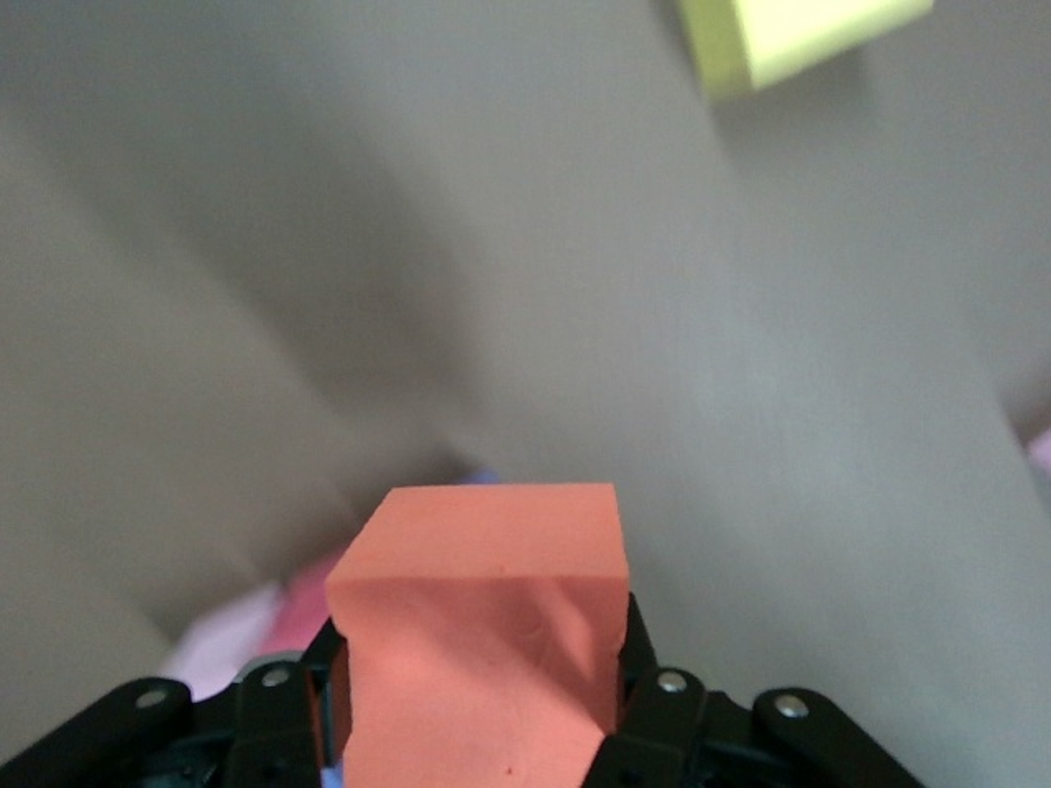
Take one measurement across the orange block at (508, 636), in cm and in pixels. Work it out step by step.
True size ≈ 5.8 cm
Edges: (345, 636), (623, 636)
Size in the image = 623 - 345 = 278 px
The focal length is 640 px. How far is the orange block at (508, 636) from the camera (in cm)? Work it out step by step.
Depth = focal length × true size / size in the image = 640 × 5.8 / 278 = 13.4 cm
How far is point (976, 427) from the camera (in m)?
0.315
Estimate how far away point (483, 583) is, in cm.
12.6
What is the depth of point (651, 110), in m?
0.263
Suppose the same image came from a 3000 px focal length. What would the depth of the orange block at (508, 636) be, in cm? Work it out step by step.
Depth = focal length × true size / size in the image = 3000 × 5.8 / 278 = 62.6 cm
